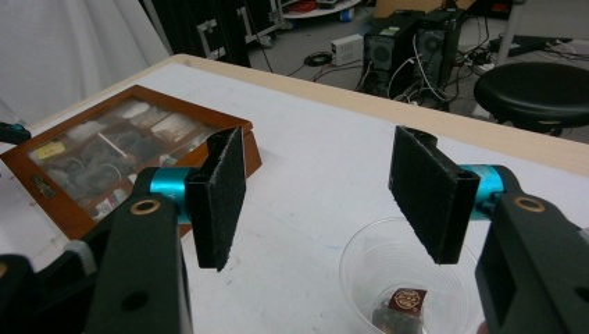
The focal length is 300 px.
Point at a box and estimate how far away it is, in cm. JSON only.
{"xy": [77, 164], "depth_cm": 34.8}
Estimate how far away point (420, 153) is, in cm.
9.0
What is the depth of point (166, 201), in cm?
7.4
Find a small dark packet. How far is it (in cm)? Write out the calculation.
Position in the image: (397, 319)
Edge pixels: (376, 309), (421, 313)
Apparent size = sqrt((421 - 376)^2 + (313 - 309)^2) = 45 px
Physical size: about 2.9 cm
Distance from the camera = focal length * physical size / apparent size = 300 * 2.9 / 45 = 19.3 cm
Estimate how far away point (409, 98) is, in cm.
157.4
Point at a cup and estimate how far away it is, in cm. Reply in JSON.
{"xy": [386, 265], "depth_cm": 19.6}
